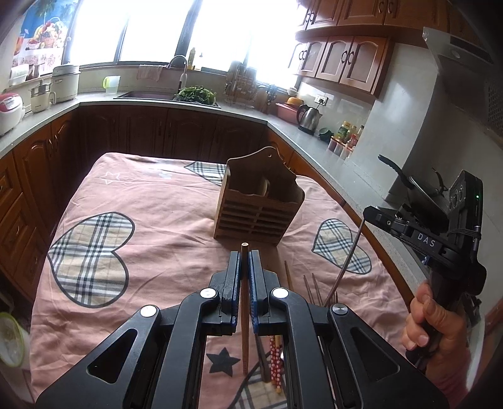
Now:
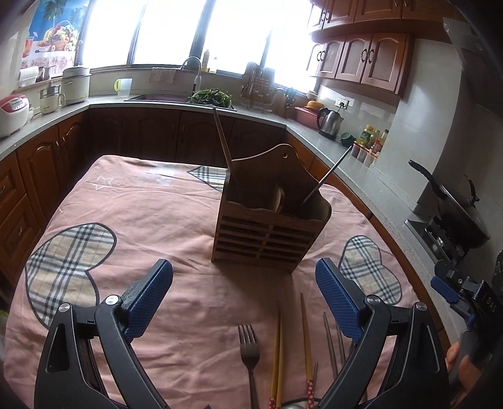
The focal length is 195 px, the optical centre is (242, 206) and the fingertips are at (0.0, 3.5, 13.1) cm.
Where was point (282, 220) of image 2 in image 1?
[269, 202]
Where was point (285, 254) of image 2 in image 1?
[271, 230]
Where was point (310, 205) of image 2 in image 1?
[288, 191]
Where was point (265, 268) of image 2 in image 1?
[255, 242]
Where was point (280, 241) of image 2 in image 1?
[267, 219]
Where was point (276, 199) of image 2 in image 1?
[263, 187]
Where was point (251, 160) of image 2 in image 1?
[244, 159]
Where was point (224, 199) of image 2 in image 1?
[227, 188]
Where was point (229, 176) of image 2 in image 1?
[229, 171]
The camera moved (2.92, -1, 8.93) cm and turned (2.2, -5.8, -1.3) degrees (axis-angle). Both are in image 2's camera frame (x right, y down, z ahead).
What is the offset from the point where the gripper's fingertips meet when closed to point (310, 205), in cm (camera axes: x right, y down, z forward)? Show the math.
Match in image 1: (288, 191)
Lens distortion: small
Corrected for the turn = (288, 191) rotated by (-2.2, 5.8, 1.3) degrees = (310, 199)
Disparity in y = 199 - 205 = -6 px, too small to triangulate
Depth: about 28.2 cm
Right of the camera: about 10.4 cm
Down from the camera: about -0.1 cm
Offset = (right, down, depth) - fingertips = (10.4, -0.1, 28.2) - (0.0, 3.5, 13.1) = (10.4, -3.6, 15.1) cm
Between the fingers? no
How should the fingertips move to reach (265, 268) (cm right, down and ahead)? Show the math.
Match in image 1: (255, 242)
Lens distortion: too large to triangulate
Depth: about 30.8 cm
Right of the camera: about 3.8 cm
Down from the camera: about 10.3 cm
Offset = (right, down, depth) - fingertips = (3.8, 10.3, 30.8) - (0.0, 3.5, 13.1) = (3.8, 6.8, 17.7) cm
Between the fingers? no
